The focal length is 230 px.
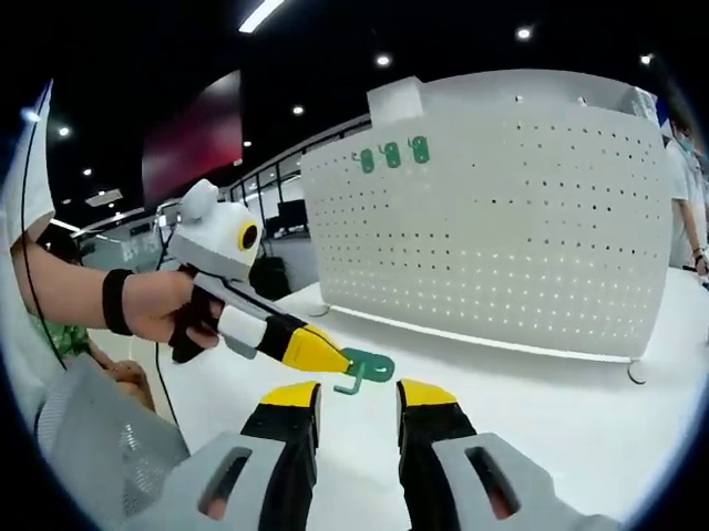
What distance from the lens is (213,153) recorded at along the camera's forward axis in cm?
54.2

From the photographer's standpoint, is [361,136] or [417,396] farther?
[361,136]

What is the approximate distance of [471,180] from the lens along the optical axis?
28.5 cm

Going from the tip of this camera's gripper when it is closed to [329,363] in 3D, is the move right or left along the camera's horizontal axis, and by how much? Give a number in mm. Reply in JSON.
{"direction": "left", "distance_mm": 32}

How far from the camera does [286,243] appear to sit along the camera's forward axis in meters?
2.466

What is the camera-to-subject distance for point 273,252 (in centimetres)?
266.0

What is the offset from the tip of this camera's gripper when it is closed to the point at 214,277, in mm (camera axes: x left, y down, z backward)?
(126, -53, -35)

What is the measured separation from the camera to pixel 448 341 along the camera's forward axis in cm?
37.5

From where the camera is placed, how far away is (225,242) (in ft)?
0.530

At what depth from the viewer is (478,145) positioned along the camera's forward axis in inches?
10.21

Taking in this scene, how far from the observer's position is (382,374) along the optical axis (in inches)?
6.48

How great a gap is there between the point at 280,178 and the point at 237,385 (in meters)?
5.513

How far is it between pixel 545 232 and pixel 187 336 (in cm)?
42.3

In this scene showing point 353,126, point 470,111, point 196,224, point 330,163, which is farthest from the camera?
point 353,126

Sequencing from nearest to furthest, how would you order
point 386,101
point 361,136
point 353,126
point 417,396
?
point 417,396
point 361,136
point 386,101
point 353,126

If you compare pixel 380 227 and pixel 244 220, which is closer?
pixel 244 220

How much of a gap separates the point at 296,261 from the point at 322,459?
2373 mm

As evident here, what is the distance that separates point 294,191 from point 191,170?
464.0 centimetres

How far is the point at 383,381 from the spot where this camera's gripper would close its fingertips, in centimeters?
4.7

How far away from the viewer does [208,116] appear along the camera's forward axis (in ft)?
1.664

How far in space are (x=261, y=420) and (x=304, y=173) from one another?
1.703 ft

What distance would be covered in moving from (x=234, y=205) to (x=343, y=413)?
0.265 meters

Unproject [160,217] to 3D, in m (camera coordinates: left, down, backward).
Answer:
(5.172, -1.477, -4.353)

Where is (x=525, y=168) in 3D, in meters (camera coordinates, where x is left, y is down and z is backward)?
(-0.221, -0.139, -0.228)

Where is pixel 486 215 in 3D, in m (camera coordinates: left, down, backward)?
(-0.181, -0.083, -0.288)

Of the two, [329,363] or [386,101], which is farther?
[386,101]

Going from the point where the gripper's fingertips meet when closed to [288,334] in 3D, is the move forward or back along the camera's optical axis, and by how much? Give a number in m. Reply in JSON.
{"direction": "forward", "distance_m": 0.024}
